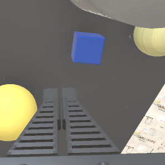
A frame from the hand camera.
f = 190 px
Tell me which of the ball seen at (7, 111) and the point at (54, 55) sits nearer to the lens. That's the ball seen at (7, 111).
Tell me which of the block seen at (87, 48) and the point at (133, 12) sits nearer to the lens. That's the point at (133, 12).
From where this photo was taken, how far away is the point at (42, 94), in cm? 22.5 centimetres or so.
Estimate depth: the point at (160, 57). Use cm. 22.8 centimetres or so.
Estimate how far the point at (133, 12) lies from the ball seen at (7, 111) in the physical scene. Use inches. About 5.5 inches, straight-line.
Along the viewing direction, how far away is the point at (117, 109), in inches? Close to 9.7 inches.
